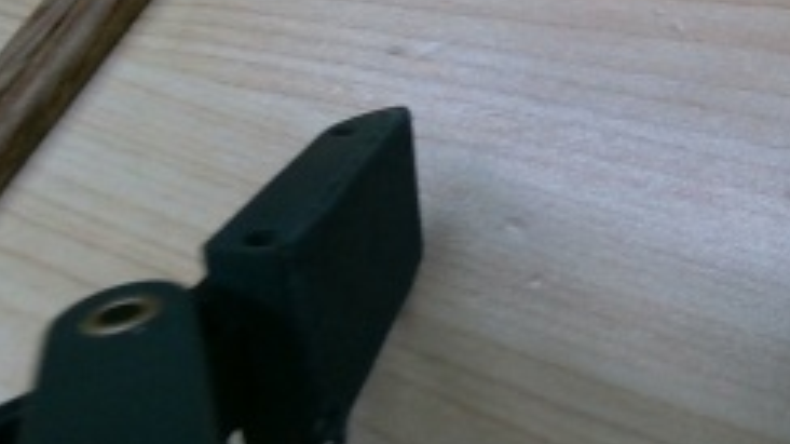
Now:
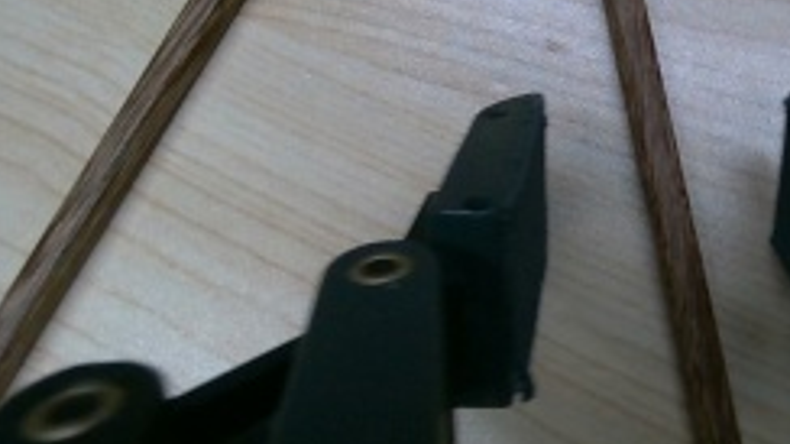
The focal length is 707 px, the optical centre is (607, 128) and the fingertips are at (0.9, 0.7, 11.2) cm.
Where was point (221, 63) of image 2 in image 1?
[86, 100]
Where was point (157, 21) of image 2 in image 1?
out of view
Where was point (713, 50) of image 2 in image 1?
[555, 43]
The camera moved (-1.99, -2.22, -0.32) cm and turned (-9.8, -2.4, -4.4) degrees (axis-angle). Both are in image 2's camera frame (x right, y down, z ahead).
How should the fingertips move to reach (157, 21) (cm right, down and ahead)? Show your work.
In image 1: out of view, so can't triangulate
Estimated depth ≈ 12.3 cm
Right of the camera = (x − centre x) × depth ÷ focal length = (157 − 607) × 12.3 ÷ 707 = -7.8 cm
Down from the camera = (y − centre y) × depth ÷ focal length = (21 − 128) × 12.3 ÷ 707 = -1.9 cm
From the fingertips = (right, down, depth) − fingertips = (-7.8, -1.9, 12.3) − (0.9, 0.7, 11.2) = (-8.7, -2.6, 1.1) cm
Between the fingers? no
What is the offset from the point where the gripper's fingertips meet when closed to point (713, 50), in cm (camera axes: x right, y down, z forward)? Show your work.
In image 1: (555, 43)
Lens distortion: small
With the camera's turn undone = (555, 43) rotated by (9.8, 2.4, 4.4) degrees = (595, -86)
Parallax in y = -86 − 50 = -136 px
Pixels from centre = -86 − 128 = -214 px
Depth = (focal length × move down − pixels from centre × move ahead) ÷ parallax = (707 × (-2.22) − (-214) × (-0.32)) ÷ (-136) = (-1569.54 − 68.48) ÷ (-136) = -1638.02 ÷ (-136) = 12.0 cm
Right of the camera = (x − centre x) × depth ÷ focal length = (713 − 607) × 12.0 ÷ 707 = 1.8 cm
Down from the camera = (y − centre y) × depth ÷ focal length = (50 − 128) × 12.0 ÷ 707 = -1.3 cm
From the fingertips = (right, down, depth) − fingertips = (1.8, -1.3, 12.0) − (0.9, 0.7, 11.2) = (0.9, -2.0, 0.8) cm
Between the fingers? maybe
